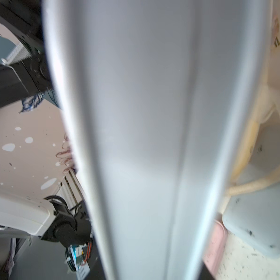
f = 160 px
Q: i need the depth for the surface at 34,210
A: From where the picture was taken, the surface at 34,210 is about 35.1 centimetres away.
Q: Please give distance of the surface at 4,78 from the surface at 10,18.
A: The straight-line distance between the surface at 4,78 and the surface at 10,18 is 9.1 centimetres.
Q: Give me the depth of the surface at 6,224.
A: Seen from the camera, the surface at 6,224 lies at a depth of 32.0 centimetres.
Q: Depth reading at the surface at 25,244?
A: The surface at 25,244 has a depth from the camera of 68.2 centimetres.
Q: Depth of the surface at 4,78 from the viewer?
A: Looking through the camera, the surface at 4,78 is about 28.0 centimetres away.
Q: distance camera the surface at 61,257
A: The distance between the lens and the surface at 61,257 is 51.9 centimetres.
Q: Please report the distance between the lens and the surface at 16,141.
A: The camera sees the surface at 16,141 at a depth of 58.7 centimetres.
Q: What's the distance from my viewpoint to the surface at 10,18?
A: The surface at 10,18 appears at a camera distance of 27.1 centimetres.
